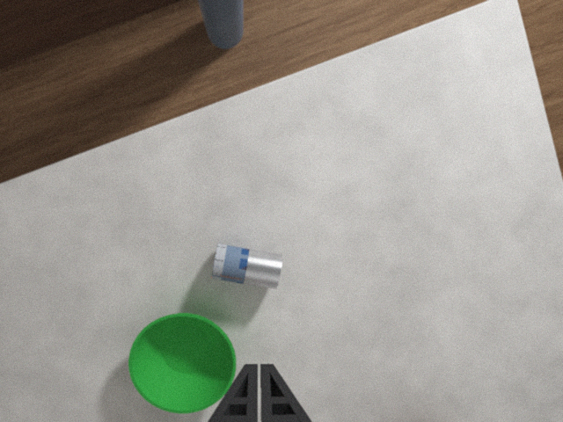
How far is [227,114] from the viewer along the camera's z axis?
35.4cm

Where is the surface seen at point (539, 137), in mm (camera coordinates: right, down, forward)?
(249, -71, 386)

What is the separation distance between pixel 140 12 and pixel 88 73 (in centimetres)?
19.6

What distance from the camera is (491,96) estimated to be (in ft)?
1.232

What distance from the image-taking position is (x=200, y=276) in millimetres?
371

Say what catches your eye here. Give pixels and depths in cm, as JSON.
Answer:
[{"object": "bowl", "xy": [182, 363], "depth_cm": 37.7}, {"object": "battery", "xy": [247, 266], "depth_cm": 34.1}]

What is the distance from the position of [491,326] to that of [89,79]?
38.54 inches

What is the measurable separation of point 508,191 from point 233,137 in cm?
27.5

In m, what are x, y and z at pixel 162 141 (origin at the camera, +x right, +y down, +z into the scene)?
(-0.112, -0.065, 0.351)

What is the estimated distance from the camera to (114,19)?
890mm

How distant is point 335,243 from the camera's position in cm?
38.0

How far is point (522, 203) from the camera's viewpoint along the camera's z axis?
393mm

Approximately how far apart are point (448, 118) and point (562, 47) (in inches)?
36.83

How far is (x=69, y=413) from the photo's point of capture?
0.377 m

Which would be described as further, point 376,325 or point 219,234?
point 376,325

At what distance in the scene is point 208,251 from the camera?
0.369 meters
